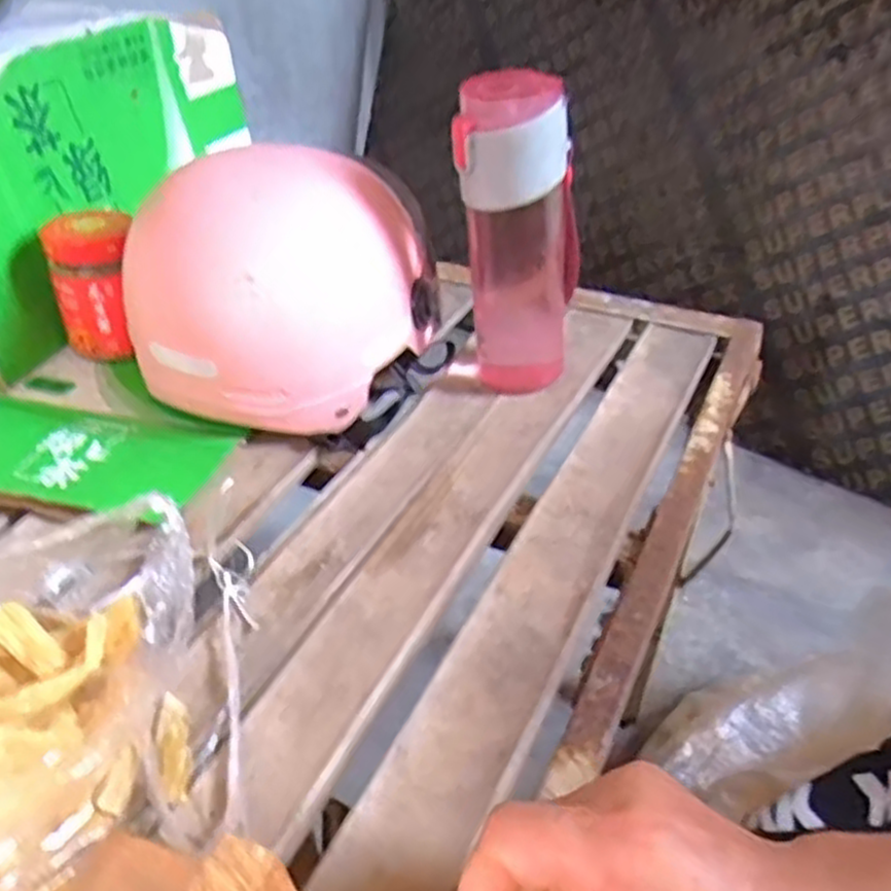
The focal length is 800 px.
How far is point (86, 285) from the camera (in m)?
0.610
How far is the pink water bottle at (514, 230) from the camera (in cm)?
57.5
